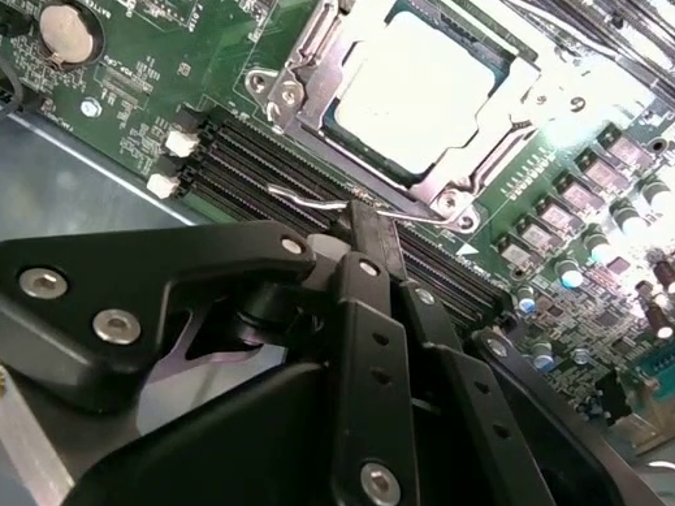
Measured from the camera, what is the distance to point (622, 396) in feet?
0.720

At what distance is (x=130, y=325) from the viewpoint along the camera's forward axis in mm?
75

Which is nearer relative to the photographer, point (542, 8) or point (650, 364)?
point (542, 8)

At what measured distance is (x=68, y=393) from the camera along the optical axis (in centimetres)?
7.0

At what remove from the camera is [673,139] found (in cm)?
17.6

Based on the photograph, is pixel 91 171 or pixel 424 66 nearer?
pixel 424 66

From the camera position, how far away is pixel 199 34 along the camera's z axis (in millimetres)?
181

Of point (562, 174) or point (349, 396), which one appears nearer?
point (349, 396)

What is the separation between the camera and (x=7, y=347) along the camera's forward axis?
0.229 feet

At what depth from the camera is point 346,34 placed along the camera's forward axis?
0.168 meters

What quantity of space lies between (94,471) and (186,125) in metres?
0.144

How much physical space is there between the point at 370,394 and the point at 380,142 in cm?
12.1

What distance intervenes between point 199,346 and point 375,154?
0.360 feet

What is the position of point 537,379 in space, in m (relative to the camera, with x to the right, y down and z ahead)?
(0.046, 0.029, 0.118)

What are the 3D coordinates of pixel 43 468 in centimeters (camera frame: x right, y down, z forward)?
(-3.9, 2.9, 6.7)

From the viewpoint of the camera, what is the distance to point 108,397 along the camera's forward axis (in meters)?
0.071

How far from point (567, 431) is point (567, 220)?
0.106 meters

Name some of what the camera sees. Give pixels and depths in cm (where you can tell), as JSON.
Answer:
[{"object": "green board", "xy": [146, 37], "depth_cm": 18.4}, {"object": "thin wire lever", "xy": [301, 200]}, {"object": "cpu", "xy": [416, 95], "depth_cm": 17.3}]
